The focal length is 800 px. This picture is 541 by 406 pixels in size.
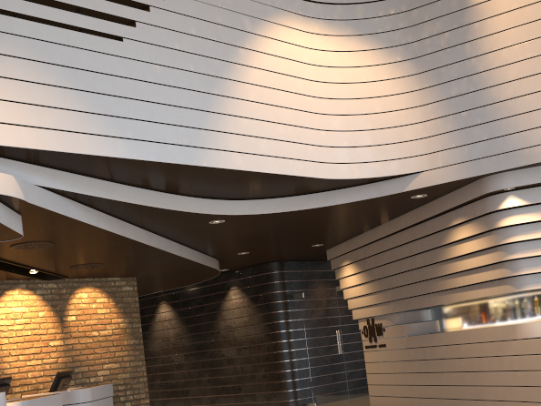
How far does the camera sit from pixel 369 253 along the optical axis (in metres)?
12.1

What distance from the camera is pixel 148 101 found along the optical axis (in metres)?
7.25

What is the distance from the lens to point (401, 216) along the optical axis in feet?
35.6

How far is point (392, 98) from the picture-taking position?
9159 mm

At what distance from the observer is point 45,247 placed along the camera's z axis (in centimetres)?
873

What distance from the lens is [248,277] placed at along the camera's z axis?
587 inches

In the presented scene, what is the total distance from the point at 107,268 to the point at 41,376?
1857 millimetres

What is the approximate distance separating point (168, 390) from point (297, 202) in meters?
8.33

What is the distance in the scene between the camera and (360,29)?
30.5 ft

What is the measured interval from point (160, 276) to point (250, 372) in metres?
2.91

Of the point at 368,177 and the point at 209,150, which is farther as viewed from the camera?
the point at 368,177

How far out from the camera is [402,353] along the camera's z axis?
11.7m

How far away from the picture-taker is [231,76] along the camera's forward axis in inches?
317

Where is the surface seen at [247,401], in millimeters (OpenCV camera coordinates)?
(-435, 3726, 14758)

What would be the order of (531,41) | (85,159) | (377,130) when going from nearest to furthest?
(85,159) < (531,41) < (377,130)

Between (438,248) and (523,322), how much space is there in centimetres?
142

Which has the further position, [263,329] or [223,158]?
[263,329]

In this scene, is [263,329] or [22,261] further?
[263,329]

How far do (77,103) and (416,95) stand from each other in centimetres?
401

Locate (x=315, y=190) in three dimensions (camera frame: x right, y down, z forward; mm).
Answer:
(520, -134, 9368)

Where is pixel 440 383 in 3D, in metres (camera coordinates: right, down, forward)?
(2.32, 2.45, 10.75)

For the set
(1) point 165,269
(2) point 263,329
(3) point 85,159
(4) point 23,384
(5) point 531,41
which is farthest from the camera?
(2) point 263,329

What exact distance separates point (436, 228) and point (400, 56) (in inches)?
86.8
